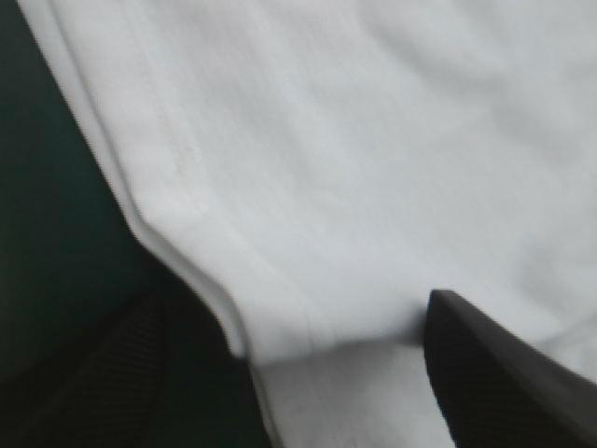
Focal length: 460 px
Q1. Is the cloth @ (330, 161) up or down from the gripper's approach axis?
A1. Up

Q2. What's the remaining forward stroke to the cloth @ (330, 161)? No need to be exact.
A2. 2 centimeters

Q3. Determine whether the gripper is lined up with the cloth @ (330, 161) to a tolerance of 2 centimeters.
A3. No

